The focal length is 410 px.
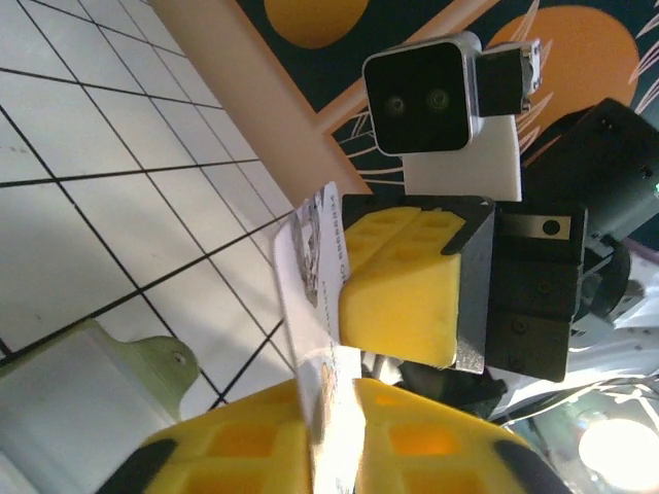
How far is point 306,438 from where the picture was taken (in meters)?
0.070

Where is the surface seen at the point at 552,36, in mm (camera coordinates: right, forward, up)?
(304, 545, 288)

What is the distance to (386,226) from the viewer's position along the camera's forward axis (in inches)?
5.48

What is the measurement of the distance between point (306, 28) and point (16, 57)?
0.441 m

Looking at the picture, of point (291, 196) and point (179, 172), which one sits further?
point (291, 196)

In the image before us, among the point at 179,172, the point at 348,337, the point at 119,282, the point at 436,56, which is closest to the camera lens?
the point at 348,337

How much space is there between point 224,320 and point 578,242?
288 mm

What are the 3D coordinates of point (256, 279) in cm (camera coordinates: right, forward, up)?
(-7.7, 44.3, -3.3)

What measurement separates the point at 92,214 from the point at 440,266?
0.283 m

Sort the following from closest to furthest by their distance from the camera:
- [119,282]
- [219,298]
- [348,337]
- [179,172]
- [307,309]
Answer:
[307,309]
[348,337]
[119,282]
[219,298]
[179,172]

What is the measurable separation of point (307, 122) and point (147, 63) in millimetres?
258

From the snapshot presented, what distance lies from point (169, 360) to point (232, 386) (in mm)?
62

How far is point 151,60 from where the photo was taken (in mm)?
534

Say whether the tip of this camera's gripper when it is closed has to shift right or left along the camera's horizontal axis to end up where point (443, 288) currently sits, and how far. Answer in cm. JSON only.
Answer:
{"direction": "right", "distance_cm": 3.0}

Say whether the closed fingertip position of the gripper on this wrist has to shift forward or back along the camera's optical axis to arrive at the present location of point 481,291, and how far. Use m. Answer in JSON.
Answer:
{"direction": "forward", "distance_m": 0.039}

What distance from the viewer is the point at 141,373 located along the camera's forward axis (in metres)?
0.257

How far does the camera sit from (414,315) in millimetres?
109

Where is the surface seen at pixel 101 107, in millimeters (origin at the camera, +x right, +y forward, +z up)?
(-215, 384, 135)

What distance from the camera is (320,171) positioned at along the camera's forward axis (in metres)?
0.694

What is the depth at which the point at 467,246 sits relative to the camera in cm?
11.7

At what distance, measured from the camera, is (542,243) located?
0.511 feet

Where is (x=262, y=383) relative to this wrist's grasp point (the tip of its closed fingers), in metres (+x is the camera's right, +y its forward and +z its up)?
(-0.059, 0.261, -0.083)

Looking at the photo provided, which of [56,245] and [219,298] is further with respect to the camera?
[219,298]

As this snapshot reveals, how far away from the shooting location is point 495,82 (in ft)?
0.483

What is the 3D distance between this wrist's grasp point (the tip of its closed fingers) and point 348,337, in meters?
0.017

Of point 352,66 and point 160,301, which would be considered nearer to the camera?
point 160,301

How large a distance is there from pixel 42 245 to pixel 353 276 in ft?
0.773
